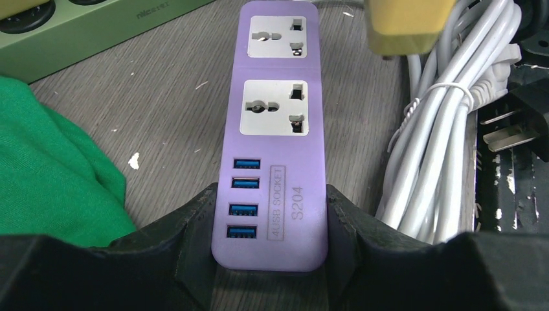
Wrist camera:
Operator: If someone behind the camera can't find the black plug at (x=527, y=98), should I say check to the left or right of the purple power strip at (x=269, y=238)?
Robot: Right.
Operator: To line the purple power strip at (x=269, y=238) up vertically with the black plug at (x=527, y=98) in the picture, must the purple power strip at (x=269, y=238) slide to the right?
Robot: Yes.
